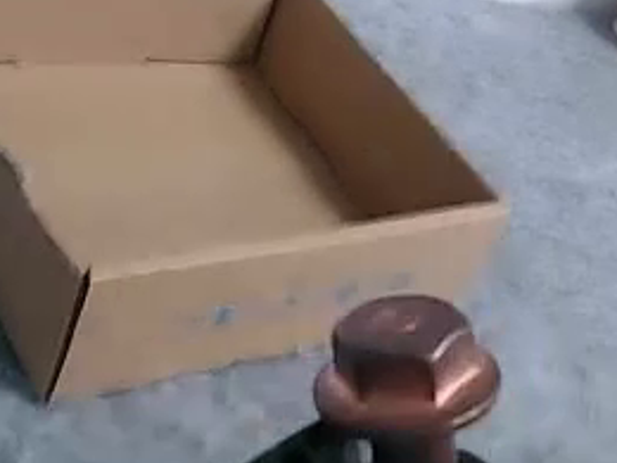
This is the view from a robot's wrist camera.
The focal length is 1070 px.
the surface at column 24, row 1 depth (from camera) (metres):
0.378
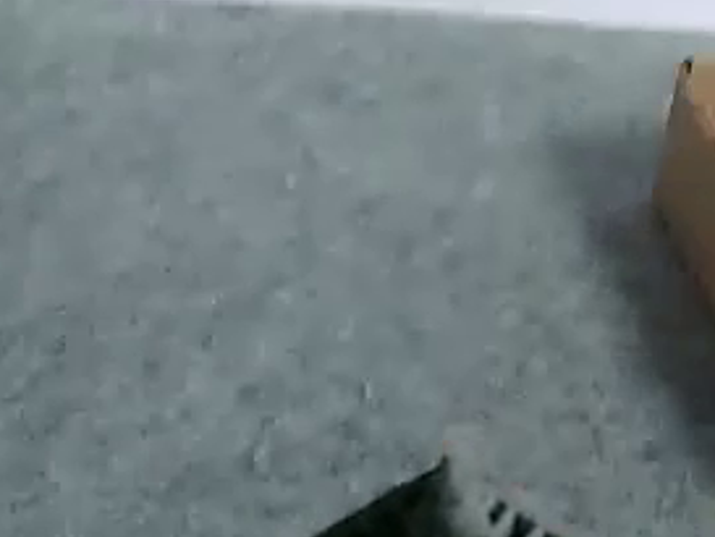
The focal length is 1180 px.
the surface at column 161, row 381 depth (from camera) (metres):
0.306
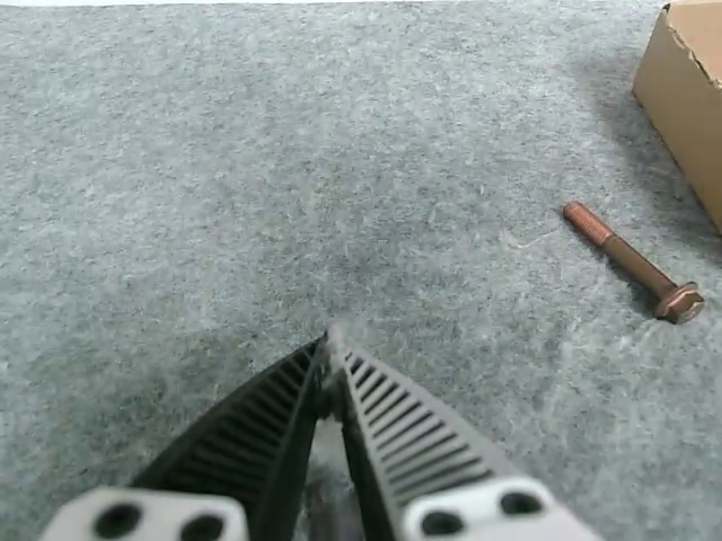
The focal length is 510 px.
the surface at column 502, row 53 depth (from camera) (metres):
0.318
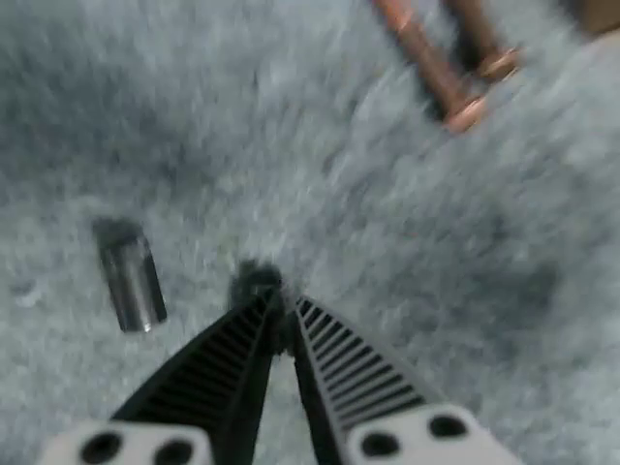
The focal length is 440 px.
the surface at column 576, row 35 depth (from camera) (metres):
0.173
